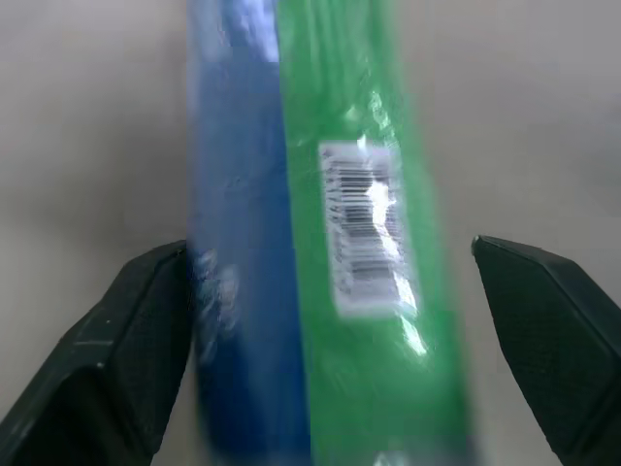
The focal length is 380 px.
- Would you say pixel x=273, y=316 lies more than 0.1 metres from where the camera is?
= no
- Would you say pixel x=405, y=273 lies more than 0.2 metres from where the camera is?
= no
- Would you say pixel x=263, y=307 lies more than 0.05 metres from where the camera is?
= yes
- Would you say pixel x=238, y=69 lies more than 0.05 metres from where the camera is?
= yes
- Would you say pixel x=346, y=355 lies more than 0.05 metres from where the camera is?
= yes
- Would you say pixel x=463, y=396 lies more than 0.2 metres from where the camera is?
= no
